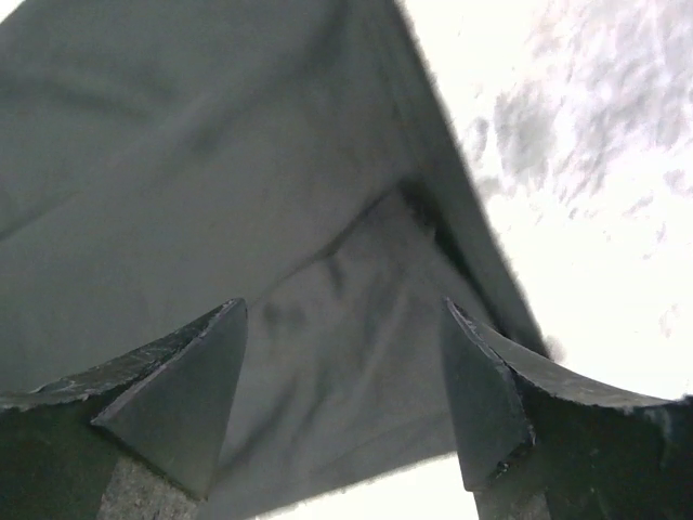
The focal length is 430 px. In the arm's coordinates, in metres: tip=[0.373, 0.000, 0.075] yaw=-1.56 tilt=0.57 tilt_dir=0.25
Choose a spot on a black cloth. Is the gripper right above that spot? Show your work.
Black cloth: pixel (206, 152)
Spot straight below the gripper: (365, 253)
Offset right in the picture: about -0.077 m
Offset up in the picture: about 0.048 m
Picture right, in the arm's axes = (cos(yaw), sin(yaw)) = (cos(-1.56), sin(-1.56)) = (0.011, -1.000)
Picture up, in the arm's axes = (-sin(yaw), cos(yaw)) = (1.000, 0.011)
Move = offset right * picture right + offset up * picture up = -0.077 * (0.011, -1.000) + 0.048 * (1.000, 0.011) = (0.047, 0.078) m
New position = tip + move = (0.373, 0.000) + (0.047, 0.078) = (0.420, 0.078) m
Length of the move = sqrt(0.047^2 + 0.078^2) = 0.091 m
Lined up (within 0.02 m)? 0.091 >= 0.02, so no
